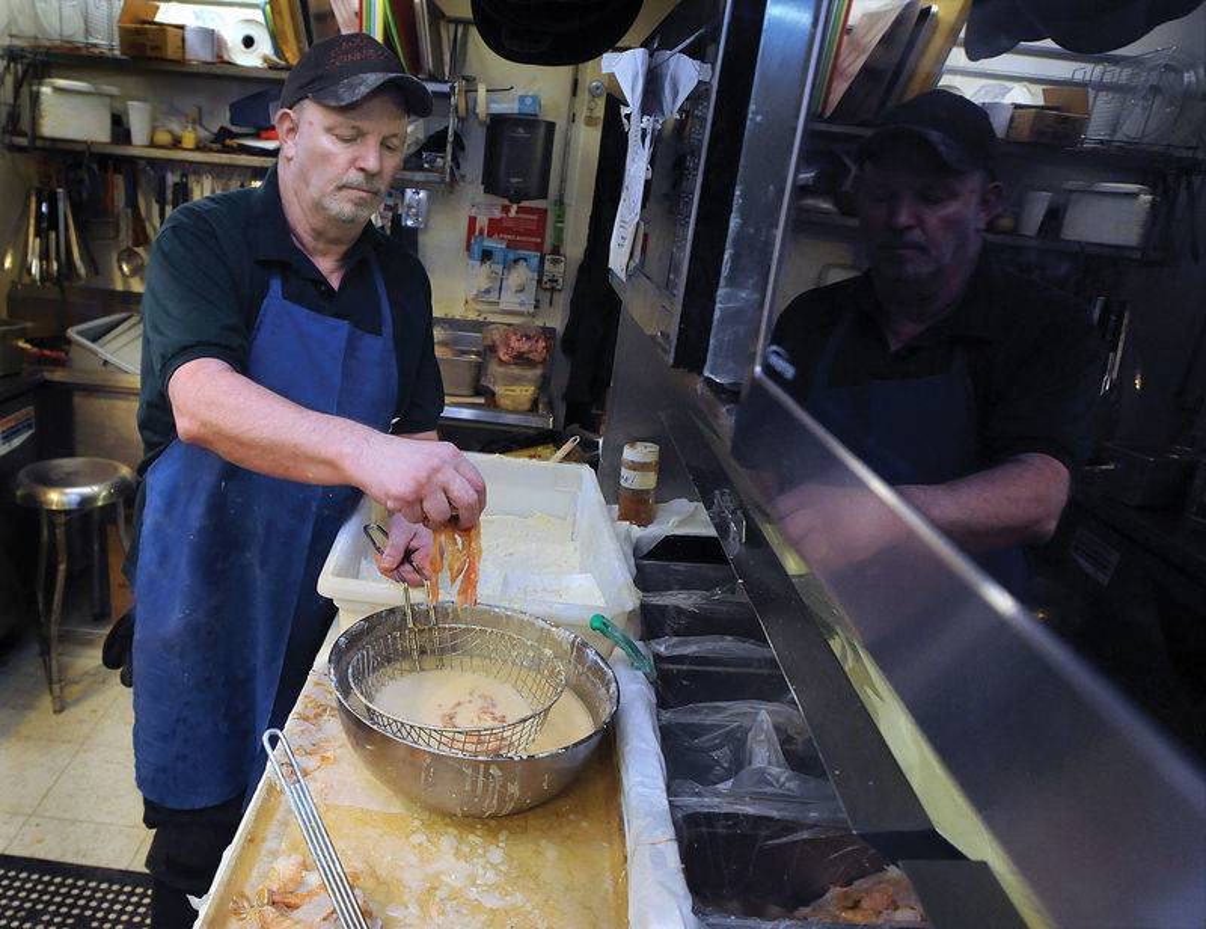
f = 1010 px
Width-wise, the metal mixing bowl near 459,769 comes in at 0.3m.
